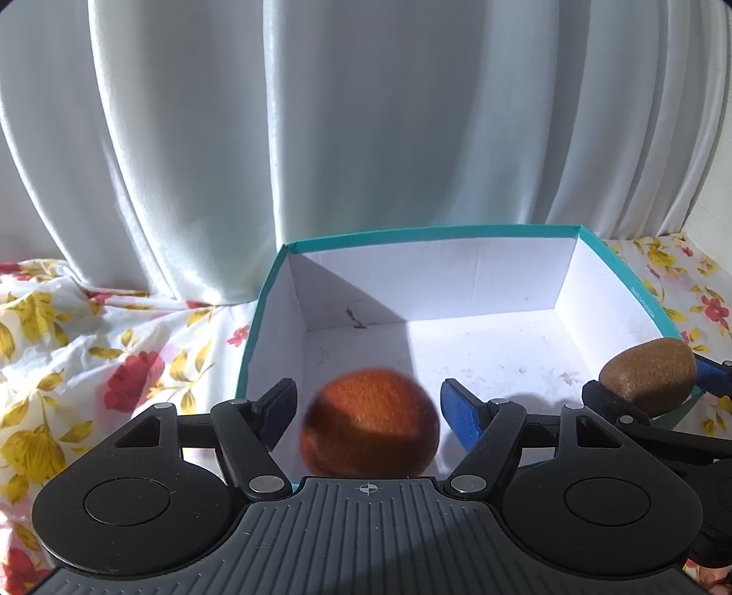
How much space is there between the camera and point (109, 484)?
4.9 cm

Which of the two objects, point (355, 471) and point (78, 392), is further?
point (78, 392)

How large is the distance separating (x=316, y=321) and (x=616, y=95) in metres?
0.46

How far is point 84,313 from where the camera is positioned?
0.33 m

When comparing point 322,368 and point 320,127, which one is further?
point 322,368

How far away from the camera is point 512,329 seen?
1.100ft

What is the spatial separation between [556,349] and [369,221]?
0.797ft

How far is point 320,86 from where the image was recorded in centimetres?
25.2

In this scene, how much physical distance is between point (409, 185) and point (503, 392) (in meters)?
0.23

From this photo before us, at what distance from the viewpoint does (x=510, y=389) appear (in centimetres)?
28.1

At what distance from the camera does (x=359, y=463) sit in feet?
0.33

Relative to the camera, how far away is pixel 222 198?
12.25 inches

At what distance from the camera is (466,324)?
1.144 feet

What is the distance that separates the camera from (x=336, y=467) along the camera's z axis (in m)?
0.10

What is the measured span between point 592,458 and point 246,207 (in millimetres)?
344

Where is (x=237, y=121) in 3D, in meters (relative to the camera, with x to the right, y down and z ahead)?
(-0.119, -0.166, 0.269)

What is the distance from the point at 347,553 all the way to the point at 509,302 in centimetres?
34.5

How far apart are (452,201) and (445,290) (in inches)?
4.58

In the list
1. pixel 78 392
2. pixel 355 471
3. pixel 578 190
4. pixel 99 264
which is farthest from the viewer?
pixel 578 190

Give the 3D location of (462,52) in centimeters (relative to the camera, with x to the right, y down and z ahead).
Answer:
(9.6, -24.6, 26.2)

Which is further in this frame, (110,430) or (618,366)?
(110,430)

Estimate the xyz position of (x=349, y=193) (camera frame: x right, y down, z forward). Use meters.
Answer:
(-0.016, -0.111, 0.341)

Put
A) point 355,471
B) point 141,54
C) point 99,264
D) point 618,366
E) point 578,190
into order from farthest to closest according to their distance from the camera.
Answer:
point 578,190
point 99,264
point 141,54
point 618,366
point 355,471
